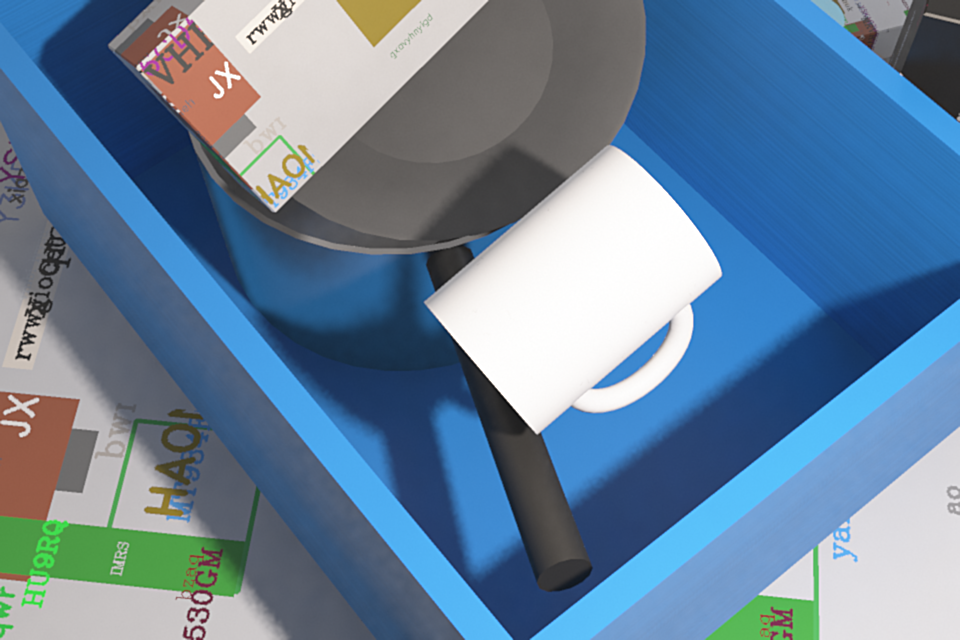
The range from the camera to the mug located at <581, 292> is 518 millimeters.
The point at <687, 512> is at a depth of 694 millimeters.
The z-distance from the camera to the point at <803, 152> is 685 millimeters.
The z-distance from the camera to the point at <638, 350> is 739 millimeters.
